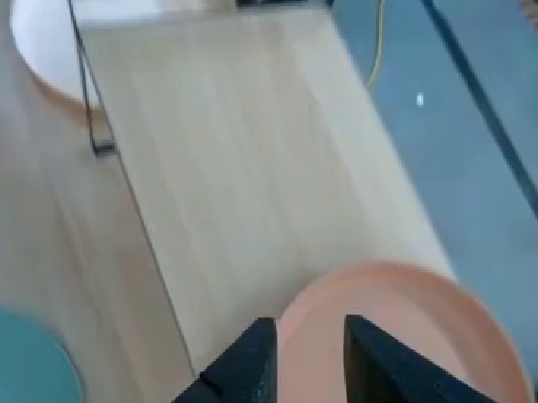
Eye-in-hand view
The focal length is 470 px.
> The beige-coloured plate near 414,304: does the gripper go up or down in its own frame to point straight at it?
down
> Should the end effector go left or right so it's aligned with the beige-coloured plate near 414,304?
right
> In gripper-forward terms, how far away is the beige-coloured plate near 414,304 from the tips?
19.2 centimeters
